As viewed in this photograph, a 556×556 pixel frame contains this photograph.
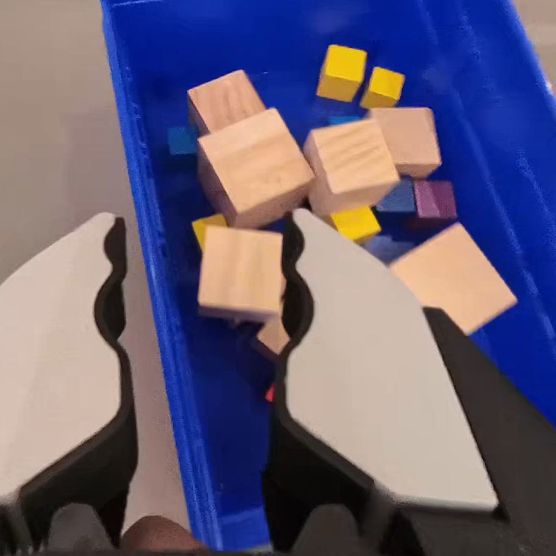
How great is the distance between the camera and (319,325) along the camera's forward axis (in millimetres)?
91

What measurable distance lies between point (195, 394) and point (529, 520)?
0.800ft

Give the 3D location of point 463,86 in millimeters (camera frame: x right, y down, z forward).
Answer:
(107, -115, 304)

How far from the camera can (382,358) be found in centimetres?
8.6

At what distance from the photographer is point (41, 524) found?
2.44 inches

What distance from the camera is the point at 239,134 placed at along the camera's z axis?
0.913 ft

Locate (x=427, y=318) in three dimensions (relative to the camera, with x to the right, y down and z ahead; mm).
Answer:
(26, 7, 95)

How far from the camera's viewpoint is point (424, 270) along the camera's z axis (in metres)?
0.279

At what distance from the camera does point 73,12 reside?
336 millimetres

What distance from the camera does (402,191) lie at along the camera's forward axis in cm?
31.7

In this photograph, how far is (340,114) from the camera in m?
0.351

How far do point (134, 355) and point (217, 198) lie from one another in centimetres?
10.8

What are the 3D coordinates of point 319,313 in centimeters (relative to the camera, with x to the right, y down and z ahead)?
(0.7, 0.6, 9.3)

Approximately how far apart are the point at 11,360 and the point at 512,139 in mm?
279

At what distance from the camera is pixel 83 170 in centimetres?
31.1
